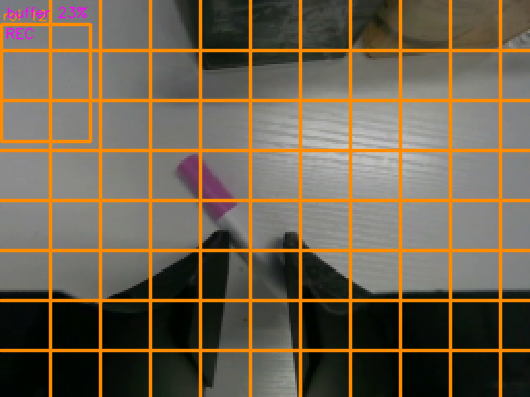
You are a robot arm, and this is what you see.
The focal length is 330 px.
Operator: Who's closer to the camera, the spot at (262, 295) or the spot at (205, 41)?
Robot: spot at (205, 41)
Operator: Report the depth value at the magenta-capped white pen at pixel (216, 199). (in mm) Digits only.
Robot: 146
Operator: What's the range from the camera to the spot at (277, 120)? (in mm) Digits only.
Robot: 157
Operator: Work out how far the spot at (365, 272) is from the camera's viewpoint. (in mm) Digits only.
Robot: 157
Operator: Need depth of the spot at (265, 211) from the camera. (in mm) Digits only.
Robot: 154
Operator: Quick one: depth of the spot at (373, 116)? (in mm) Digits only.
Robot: 160
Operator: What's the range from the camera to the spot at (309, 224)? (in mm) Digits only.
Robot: 156
